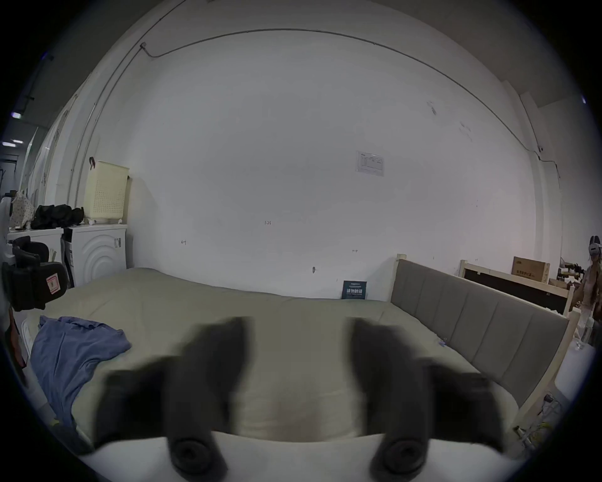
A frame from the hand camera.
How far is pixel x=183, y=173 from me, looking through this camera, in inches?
~43.1 in

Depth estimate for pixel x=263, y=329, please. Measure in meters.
~0.698 m

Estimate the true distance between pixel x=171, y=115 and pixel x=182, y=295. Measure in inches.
~59.7 in

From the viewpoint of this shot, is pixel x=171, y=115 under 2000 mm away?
yes

